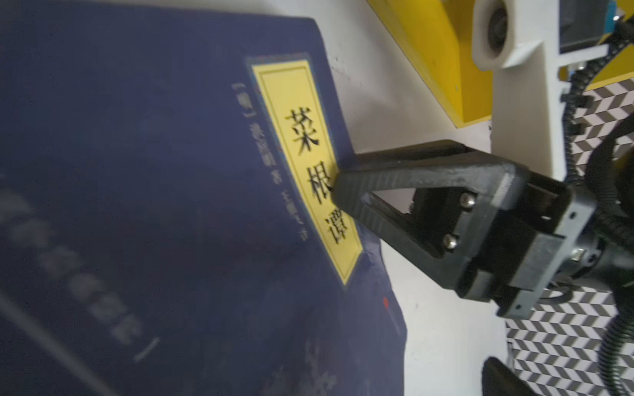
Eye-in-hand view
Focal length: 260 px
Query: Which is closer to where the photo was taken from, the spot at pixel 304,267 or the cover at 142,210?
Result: the cover at 142,210
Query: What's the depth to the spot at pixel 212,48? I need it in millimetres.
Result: 82 mm
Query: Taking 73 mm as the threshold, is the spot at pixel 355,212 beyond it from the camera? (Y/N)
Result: Y
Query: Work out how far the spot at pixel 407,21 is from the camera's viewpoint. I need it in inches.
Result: 9.1 in
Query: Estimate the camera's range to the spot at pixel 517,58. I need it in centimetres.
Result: 11.8 cm
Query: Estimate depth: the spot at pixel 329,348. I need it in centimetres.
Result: 11.4 cm
